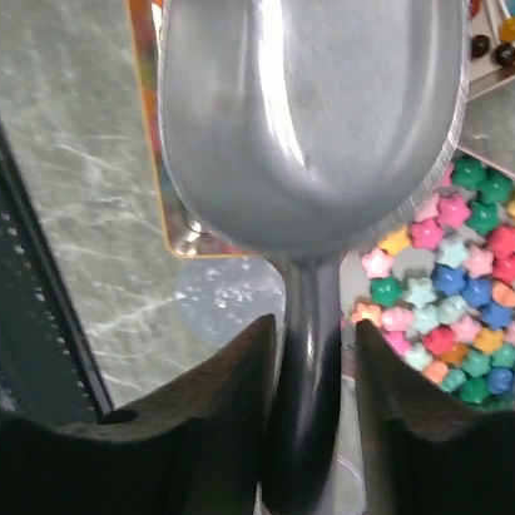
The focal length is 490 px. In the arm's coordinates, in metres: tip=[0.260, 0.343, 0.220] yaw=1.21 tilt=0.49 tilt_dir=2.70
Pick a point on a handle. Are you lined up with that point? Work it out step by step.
Handle: at (303, 415)
Going straight down, the gripper lands at: (314, 329)
Error right in the picture: about -0.002 m
Error up in the picture: about -0.004 m
Picture right, in the arm's axes = (cos(yaw), sin(yaw)) = (cos(1.21), sin(1.21)) = (0.353, 0.936)
Picture up, in the arm's axes = (-sin(yaw), cos(yaw)) = (-0.936, 0.353)
Move = error right * picture right + error up * picture up = -0.002 * (0.353, 0.936) + (-0.004) * (-0.936, 0.353) = (0.003, -0.003) m
Target = tip + move = (0.260, 0.343) + (0.003, -0.003) = (0.263, 0.340) m
Distance to move = sqrt(0.003^2 + (-0.003)^2) = 0.004 m
Lined up (within 0.02 m)? 0.004 < 0.02, so yes
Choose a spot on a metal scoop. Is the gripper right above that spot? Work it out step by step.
Metal scoop: at (312, 85)
Going straight down, the gripper lands at: (314, 329)
Error right in the picture: about 0.001 m
Error up in the picture: about 0.069 m
Picture right, in the arm's axes = (cos(yaw), sin(yaw)) = (cos(1.21), sin(1.21)) = (0.353, 0.936)
Picture up, in the arm's axes = (-sin(yaw), cos(yaw)) = (-0.936, 0.353)
Move = error right * picture right + error up * picture up = 0.001 * (0.353, 0.936) + 0.069 * (-0.936, 0.353) = (-0.064, 0.025) m
Target = tip + move = (0.260, 0.343) + (-0.064, 0.025) = (0.196, 0.368) m
Distance to move = sqrt((-0.064)^2 + 0.025^2) = 0.069 m
Lined up (within 0.02 m)? 0.069 >= 0.02, so no
